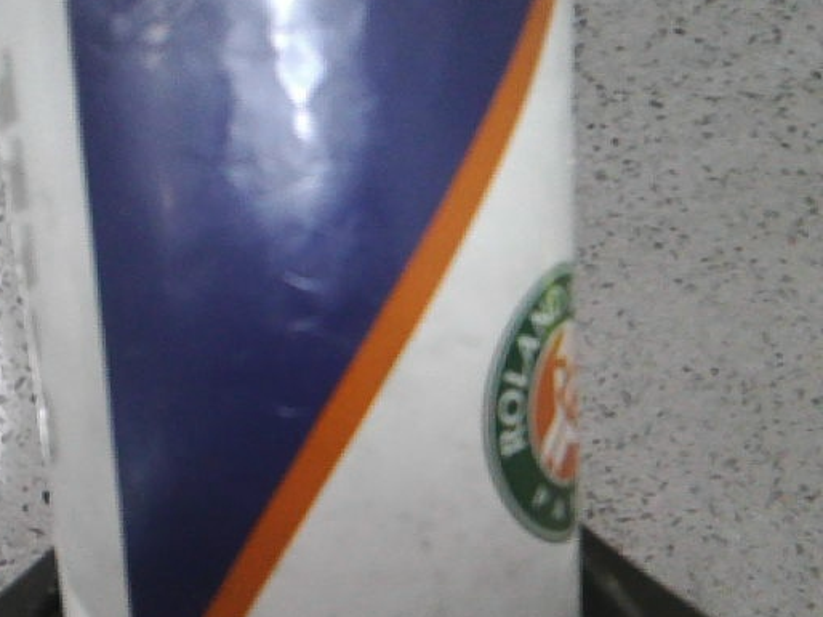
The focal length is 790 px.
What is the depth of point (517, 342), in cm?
7.0
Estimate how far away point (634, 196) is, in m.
0.19
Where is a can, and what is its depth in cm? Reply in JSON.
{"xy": [290, 204], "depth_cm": 6.5}
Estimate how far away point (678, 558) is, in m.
0.19
